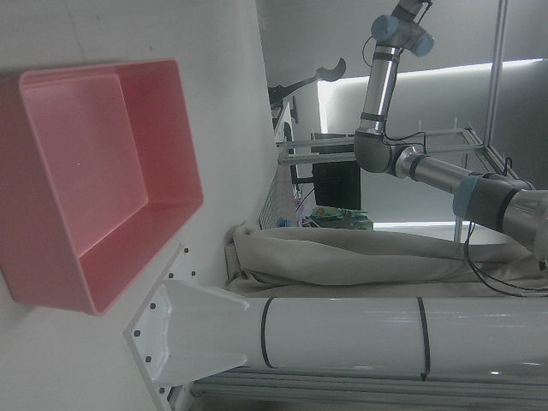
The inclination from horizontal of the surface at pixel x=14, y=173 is 85°.
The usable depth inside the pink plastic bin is 9.9 cm.
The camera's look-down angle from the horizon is 12°.
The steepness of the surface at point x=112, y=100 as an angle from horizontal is 1°.
